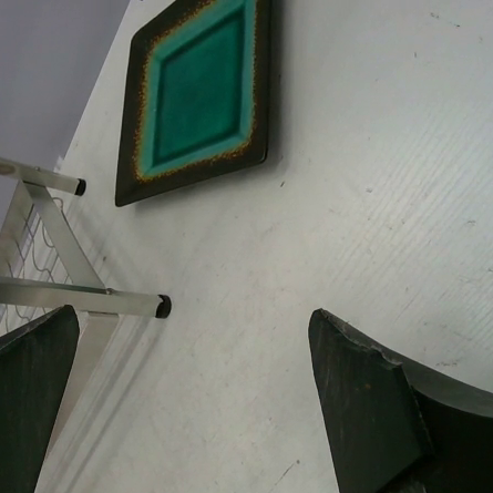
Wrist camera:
Q: Please estimate the fingertips' distance from the teal-centred plate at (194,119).
A: Roughly 0.309 m.
